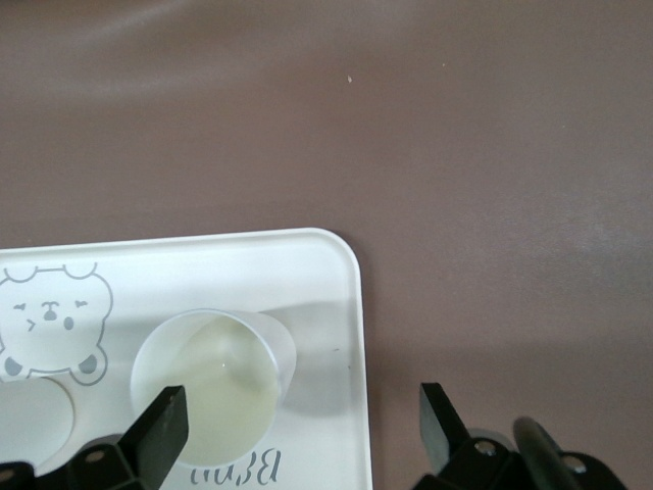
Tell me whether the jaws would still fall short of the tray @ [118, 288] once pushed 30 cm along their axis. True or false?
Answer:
false
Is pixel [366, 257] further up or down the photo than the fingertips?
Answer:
up
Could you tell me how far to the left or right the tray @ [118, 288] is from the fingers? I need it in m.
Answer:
left: 0.139 m
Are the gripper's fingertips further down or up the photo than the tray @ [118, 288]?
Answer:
down
